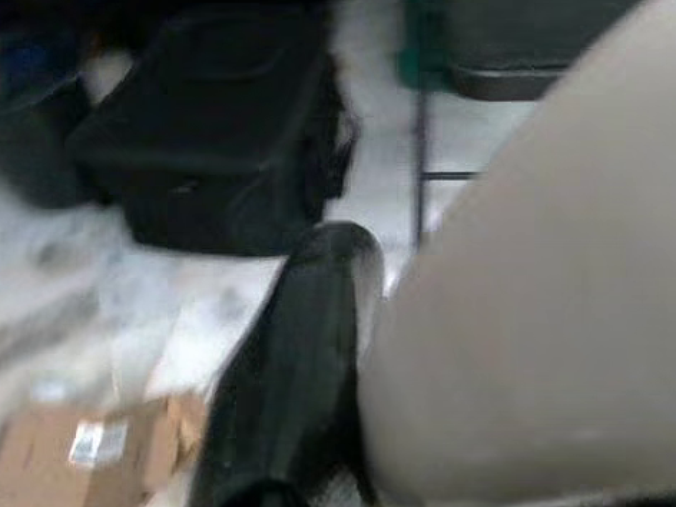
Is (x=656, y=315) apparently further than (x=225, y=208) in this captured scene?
No

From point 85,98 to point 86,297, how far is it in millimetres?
334

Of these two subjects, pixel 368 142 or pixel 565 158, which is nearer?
pixel 565 158

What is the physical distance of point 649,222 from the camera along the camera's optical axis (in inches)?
2.42

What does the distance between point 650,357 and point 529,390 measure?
0.046 feet

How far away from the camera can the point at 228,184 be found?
84.1cm

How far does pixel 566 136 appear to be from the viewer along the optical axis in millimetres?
67

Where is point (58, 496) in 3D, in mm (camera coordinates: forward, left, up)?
(748, 355, -308)

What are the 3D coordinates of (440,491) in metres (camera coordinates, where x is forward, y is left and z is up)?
(0.080, -0.014, -0.033)

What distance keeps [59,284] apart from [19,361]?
141 millimetres

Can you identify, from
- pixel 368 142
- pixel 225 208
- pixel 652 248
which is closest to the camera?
pixel 652 248

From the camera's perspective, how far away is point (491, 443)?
0.073 metres

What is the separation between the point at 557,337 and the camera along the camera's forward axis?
6.7 cm

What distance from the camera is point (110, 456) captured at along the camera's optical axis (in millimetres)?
771

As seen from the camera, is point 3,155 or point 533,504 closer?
point 533,504

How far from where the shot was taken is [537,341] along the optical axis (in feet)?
0.224

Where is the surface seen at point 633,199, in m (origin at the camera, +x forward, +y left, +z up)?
(0.062, -0.032, 0.006)

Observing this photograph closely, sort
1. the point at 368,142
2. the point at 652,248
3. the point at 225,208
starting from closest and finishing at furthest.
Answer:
the point at 652,248 < the point at 225,208 < the point at 368,142

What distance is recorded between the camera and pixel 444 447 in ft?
0.256

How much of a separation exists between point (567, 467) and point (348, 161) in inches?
40.87

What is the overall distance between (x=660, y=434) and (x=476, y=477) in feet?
0.076

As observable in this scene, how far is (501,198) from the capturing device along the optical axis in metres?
0.073

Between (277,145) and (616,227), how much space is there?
79.5 centimetres
